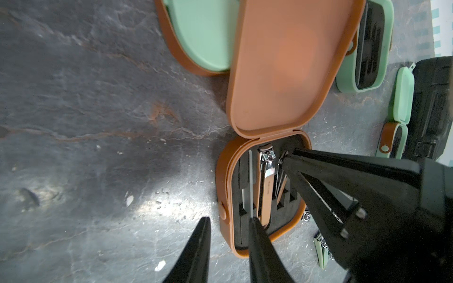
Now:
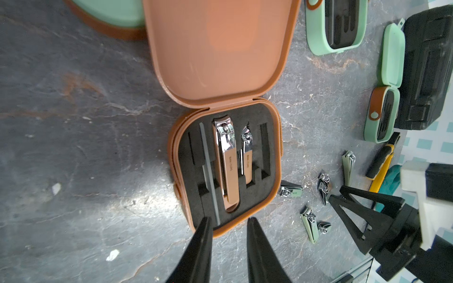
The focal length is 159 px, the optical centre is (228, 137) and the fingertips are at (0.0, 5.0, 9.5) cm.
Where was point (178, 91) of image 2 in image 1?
[239, 123]
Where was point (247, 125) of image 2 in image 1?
[284, 153]
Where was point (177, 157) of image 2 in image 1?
[230, 179]
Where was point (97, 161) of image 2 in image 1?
[164, 178]
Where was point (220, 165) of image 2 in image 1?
[259, 188]
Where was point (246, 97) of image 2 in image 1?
[288, 128]
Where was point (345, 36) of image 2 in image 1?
[368, 78]
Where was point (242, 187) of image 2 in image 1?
[273, 209]
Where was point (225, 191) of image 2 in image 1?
[260, 212]
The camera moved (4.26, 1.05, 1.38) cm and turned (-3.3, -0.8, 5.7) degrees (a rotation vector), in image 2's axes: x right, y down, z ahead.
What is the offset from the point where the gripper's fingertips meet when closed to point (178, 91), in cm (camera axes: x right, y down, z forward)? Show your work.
Same point in image 1: (239, 123)
Lens distortion: small
With the camera's turn undone = (239, 123) rotated by (3.3, 0.8, -5.7) degrees = (239, 113)
Shift in x = 239 - 178 = 61 px
Pixels from centre = 239 - 228 = 11 px
Depth = (focal length * move right - pixels from centre * move ahead) / shift = (159 * 4.26 - 11 * 1.38) / 61 = (677.34 - 15.18) / 61 = 662.16 / 61 = 10.9 cm
Right of the camera ~ -3.4 cm
Down from the camera ~ -3.0 cm
From the fingertips = (right, down, depth) - fingertips = (-3.4, -3.0, 10.9) - (0.0, 5.0, 9.5) = (-3.4, -8.0, 1.4) cm
Between the fingers? no
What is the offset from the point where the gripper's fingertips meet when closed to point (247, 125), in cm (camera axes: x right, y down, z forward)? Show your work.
Same point in image 1: (284, 153)
Lens distortion: small
With the camera's turn undone = (284, 153) rotated by (3.3, 0.8, -5.7) degrees = (287, 138)
Shift in x = 287 - 247 = 40 px
Pixels from centre = 287 - 228 = 59 px
Depth = (focal length * move right - pixels from centre * move ahead) / shift = (159 * 4.26 - 59 * 1.38) / 40 = (677.34 - 81.42) / 40 = 595.92 / 40 = 14.9 cm
Right of the camera = (x - centre x) * depth / focal length = (247 - 228) * 14.9 / 159 = 1.8 cm
Down from the camera = (y - centre y) * depth / focal length = (125 - 137) * 14.9 / 159 = -1.1 cm
From the fingertips = (right, down, depth) - fingertips = (1.8, -1.1, 14.9) - (0.0, 5.0, 9.5) = (1.8, -6.1, 5.4) cm
Between the fingers? no
